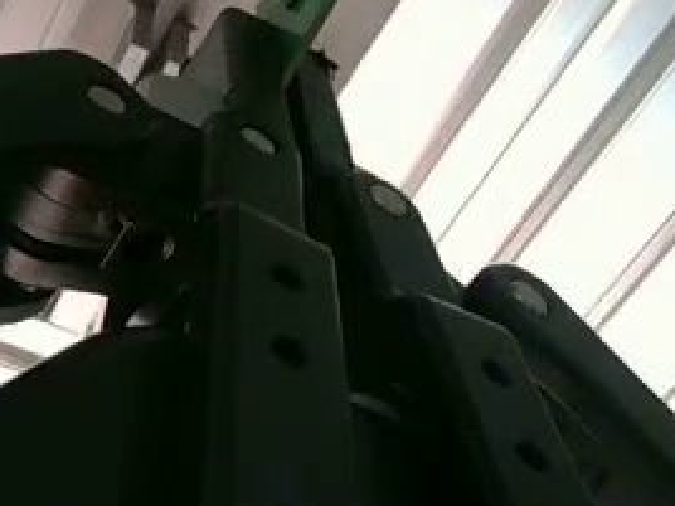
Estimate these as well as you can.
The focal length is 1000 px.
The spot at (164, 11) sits 24cm from the camera.
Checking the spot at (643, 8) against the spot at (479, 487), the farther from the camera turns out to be the spot at (643, 8).
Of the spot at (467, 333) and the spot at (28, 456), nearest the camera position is the spot at (28, 456).
